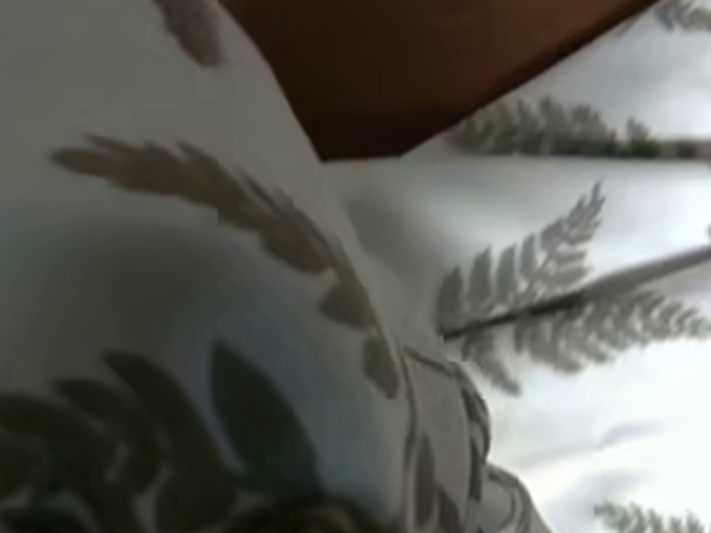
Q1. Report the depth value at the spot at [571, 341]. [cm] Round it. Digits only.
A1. 23

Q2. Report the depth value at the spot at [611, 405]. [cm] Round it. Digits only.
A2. 23

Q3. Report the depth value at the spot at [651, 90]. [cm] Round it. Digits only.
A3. 23

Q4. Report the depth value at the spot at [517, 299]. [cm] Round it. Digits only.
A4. 23

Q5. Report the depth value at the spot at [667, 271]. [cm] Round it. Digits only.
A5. 23

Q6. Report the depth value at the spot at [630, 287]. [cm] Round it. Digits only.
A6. 23

